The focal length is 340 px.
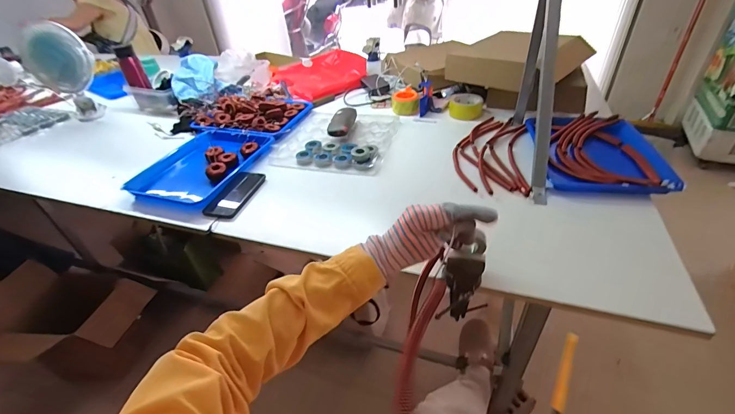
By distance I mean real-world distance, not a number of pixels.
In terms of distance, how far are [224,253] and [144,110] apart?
0.68 meters

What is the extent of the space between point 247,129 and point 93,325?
82.6cm

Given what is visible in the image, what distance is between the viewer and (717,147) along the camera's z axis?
1724 millimetres

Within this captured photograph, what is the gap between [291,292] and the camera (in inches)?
13.95

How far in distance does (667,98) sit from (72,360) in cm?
326.0

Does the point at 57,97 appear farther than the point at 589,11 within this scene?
No

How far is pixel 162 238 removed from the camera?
1.37m

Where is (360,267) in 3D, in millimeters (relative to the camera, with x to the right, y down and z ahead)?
(-7, 66, 374)

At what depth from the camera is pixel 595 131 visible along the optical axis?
2.801 feet

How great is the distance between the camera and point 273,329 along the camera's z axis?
341mm

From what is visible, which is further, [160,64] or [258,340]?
[160,64]

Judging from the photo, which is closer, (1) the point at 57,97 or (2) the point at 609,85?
(1) the point at 57,97

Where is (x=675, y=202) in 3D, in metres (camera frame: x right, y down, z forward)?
(1.664, -0.025, 1.854)

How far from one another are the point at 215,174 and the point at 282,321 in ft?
2.04

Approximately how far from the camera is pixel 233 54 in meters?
1.50

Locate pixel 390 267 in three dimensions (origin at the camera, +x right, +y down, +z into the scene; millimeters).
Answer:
(26, 69, 392)

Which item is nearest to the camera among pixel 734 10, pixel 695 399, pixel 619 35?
pixel 695 399

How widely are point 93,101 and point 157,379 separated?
4.837 ft

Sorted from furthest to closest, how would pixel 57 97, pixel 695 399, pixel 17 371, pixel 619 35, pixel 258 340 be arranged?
pixel 619 35, pixel 57 97, pixel 695 399, pixel 17 371, pixel 258 340

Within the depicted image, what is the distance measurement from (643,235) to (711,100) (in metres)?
1.88

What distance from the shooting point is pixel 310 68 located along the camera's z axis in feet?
4.66

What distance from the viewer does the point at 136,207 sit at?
2.731 feet

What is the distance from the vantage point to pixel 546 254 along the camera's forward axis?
629 millimetres
